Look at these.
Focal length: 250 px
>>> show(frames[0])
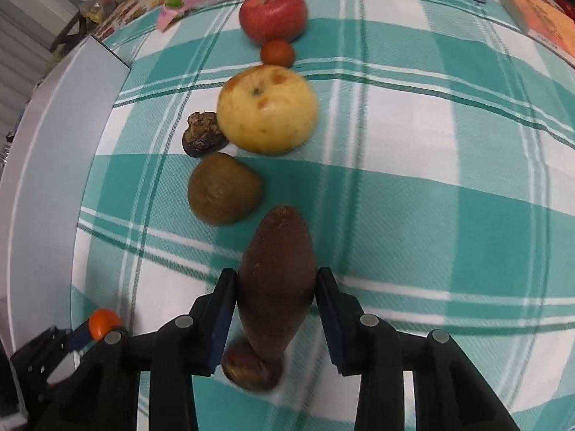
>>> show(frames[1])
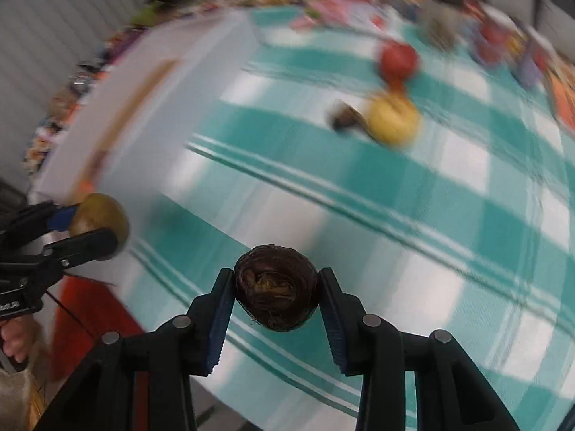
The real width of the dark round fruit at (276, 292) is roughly 38 millimeters.
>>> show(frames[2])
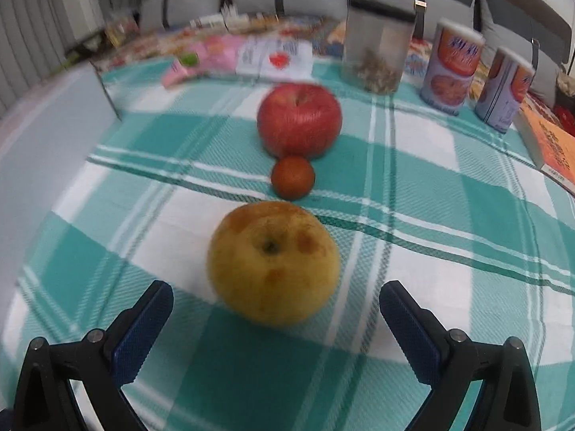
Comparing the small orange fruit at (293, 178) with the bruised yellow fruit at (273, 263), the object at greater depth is the small orange fruit.
